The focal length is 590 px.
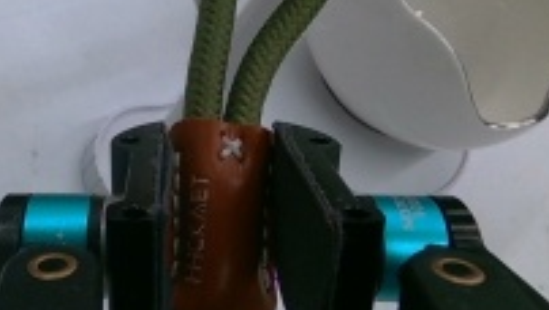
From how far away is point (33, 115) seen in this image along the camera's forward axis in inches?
9.07

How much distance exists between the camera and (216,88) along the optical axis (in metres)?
0.094

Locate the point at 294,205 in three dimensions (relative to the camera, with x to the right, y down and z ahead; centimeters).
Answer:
(0.3, 0.7, 8.7)

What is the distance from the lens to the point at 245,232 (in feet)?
0.307

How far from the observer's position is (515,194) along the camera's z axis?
385mm

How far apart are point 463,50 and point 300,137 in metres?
0.272

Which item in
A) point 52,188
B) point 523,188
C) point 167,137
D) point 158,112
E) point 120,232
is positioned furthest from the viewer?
point 523,188

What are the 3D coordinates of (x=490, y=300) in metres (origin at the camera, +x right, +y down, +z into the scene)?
(0.023, 0.016, 0.069)

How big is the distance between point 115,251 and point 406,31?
199 millimetres

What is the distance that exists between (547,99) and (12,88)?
0.251 metres

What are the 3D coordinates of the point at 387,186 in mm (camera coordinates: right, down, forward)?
(53, 15, 306)

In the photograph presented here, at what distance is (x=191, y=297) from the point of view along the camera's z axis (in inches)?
3.63

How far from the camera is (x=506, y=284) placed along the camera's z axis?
7.3cm

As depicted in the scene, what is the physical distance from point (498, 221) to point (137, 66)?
22.3 centimetres

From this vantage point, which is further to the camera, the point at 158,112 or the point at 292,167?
the point at 158,112

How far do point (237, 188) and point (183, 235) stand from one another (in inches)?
0.44

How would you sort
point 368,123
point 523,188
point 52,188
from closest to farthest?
point 52,188
point 368,123
point 523,188

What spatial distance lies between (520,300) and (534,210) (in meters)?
0.343

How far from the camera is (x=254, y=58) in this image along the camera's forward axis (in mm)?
99

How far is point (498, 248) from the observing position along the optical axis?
1.149ft

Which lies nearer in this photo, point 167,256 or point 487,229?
point 167,256

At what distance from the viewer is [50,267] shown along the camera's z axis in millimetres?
68

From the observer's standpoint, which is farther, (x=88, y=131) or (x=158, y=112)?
(x=158, y=112)
